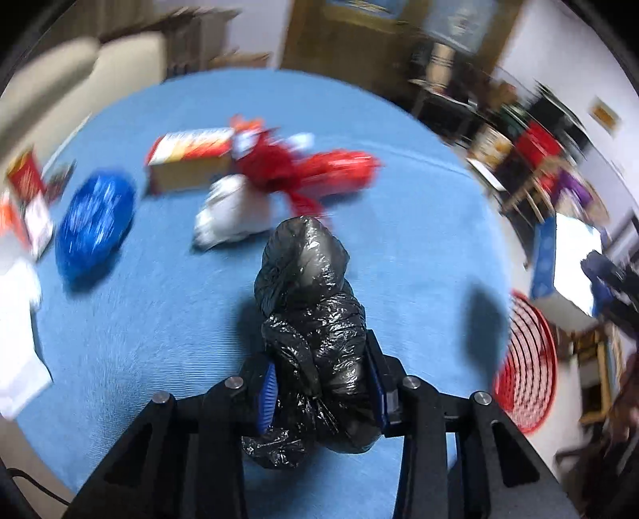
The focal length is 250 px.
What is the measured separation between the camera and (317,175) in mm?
207

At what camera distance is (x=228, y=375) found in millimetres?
145

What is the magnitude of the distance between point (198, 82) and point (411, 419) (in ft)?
2.18

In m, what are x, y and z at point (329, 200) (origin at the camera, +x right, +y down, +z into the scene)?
(0.011, -0.075, 0.242)

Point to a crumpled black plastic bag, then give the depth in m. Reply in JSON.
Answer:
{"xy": [310, 304], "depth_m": 0.095}

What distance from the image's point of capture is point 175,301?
0.16m

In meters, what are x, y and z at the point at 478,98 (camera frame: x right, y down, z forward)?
(1.753, -1.933, 1.727)

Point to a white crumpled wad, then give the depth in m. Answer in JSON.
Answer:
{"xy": [232, 212], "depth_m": 0.164}

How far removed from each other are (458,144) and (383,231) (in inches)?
104.86

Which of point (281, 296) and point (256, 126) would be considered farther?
point (256, 126)

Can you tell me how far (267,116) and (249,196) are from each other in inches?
9.68

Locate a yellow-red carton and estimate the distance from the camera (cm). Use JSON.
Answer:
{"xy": [188, 160], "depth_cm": 17.8}

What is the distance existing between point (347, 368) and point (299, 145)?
22.3cm

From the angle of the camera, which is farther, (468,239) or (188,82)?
(188,82)

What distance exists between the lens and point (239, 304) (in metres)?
0.17

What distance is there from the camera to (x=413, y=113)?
1682mm

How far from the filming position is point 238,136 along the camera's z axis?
0.694ft

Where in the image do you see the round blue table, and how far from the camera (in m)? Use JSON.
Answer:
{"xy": [399, 240], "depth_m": 0.234}

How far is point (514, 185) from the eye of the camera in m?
1.43

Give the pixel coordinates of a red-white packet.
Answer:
(27, 197)

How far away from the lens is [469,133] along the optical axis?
6.400 feet

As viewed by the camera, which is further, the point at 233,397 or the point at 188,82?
the point at 188,82

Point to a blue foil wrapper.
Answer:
[94,228]
